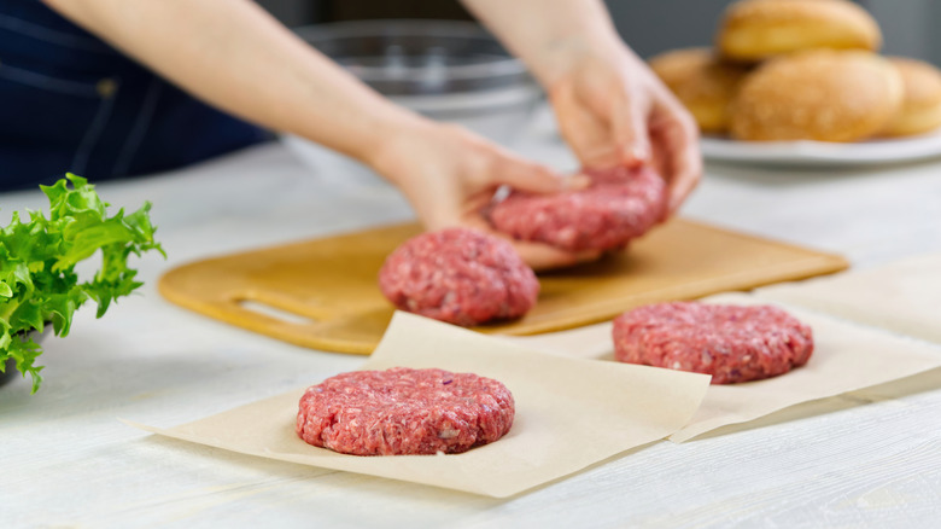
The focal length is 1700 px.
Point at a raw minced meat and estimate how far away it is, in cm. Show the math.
Location: (405, 413)
Opposite edges: (297, 416), (514, 408)
Size in pixels = sqrt((514 - 297)^2 + (416 - 408)^2) = 217 px
True size ≈ 8.9 cm
Depth = focal length * true size / size in pixels = 1700 * 8.9 / 217 = 69.7 cm
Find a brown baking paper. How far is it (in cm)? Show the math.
Location: (513, 463)
Opposite edges: (132, 424), (701, 400)
Size in pixels = sqrt((701 - 132)^2 + (424 - 400)^2) = 570 px
True size ≈ 24.3 cm
Depth = focal length * true size / size in pixels = 1700 * 24.3 / 570 = 72.5 cm
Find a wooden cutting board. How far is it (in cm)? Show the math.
Location: (560, 306)
Opposite edges: (164, 296), (845, 262)
Size in pixels = sqrt((845 - 164)^2 + (296 - 262)^2) = 682 px
True size ≈ 37.0 cm
Depth = focal length * true size / size in pixels = 1700 * 37.0 / 682 = 92.2 cm
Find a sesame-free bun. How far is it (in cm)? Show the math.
Location: (818, 98)
Opposite edges: (731, 109), (901, 86)
Size in pixels = sqrt((901 - 731)^2 + (109 - 86)^2) = 172 px
True size ≈ 12.2 cm
Depth = focal length * true size / size in pixels = 1700 * 12.2 / 172 = 120.6 cm
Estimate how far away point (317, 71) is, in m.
0.95
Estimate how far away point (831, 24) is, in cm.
126.7
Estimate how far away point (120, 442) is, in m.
0.72
